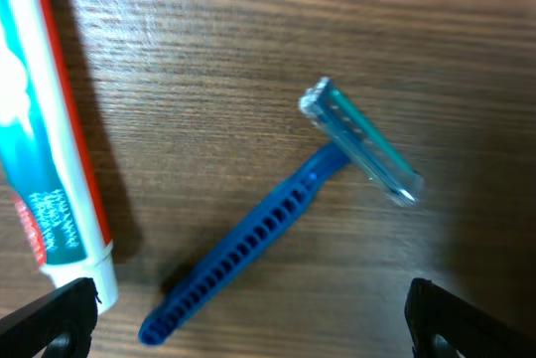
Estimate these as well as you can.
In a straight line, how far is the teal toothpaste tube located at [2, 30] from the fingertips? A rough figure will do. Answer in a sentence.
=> The gap is 4 inches.
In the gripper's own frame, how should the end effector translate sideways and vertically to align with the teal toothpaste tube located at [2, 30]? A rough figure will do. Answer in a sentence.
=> The gripper should go 2 inches left and 3 inches up.
